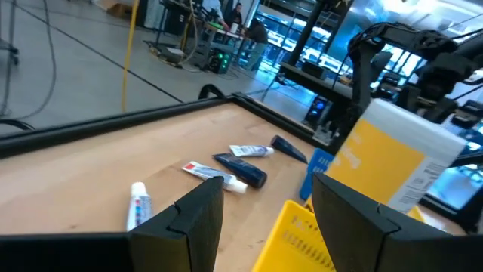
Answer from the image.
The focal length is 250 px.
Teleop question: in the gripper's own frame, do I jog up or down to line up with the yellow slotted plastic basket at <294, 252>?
down
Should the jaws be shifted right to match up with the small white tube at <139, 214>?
no
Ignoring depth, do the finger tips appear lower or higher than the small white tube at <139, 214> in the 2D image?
higher
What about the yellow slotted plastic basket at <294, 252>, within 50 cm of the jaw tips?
yes
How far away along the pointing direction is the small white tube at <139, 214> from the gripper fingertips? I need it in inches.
5 in
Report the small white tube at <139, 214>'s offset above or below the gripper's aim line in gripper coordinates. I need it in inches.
down 4 in
